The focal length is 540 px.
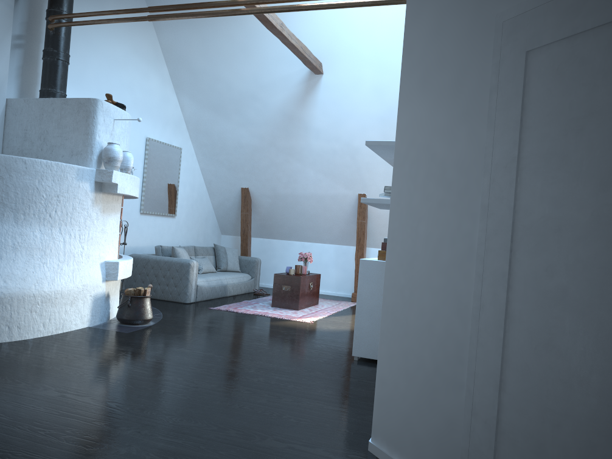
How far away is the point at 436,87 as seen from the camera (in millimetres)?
2568

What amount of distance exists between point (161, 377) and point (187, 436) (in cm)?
112

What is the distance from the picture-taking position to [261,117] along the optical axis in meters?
8.84

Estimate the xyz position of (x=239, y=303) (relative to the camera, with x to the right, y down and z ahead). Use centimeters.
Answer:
(-98, 109, 799)

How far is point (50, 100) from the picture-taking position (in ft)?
18.5

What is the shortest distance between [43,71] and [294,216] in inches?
198

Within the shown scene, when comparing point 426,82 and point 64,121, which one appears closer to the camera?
point 426,82

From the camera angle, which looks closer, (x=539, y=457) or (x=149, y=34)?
(x=539, y=457)

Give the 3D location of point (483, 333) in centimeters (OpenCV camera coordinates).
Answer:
(71, 41, 215)

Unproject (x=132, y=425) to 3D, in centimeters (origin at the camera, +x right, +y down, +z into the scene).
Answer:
(-93, 106, 290)

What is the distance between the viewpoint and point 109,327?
17.9 ft

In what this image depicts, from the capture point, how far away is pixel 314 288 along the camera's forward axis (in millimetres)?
8347

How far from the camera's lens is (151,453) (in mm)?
2579

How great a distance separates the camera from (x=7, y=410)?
2.98m

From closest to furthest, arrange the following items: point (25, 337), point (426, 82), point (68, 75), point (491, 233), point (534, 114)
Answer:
point (534, 114) < point (491, 233) < point (426, 82) < point (25, 337) < point (68, 75)

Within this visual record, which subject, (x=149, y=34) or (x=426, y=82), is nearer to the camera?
(x=426, y=82)

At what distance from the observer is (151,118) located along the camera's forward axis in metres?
8.52

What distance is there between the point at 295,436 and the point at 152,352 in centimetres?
205

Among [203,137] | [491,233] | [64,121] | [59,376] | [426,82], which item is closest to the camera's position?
[491,233]

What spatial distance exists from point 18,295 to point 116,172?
155cm

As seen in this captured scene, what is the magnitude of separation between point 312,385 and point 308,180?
5753mm

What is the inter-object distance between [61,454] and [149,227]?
644 centimetres

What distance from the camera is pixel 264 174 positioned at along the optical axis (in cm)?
959
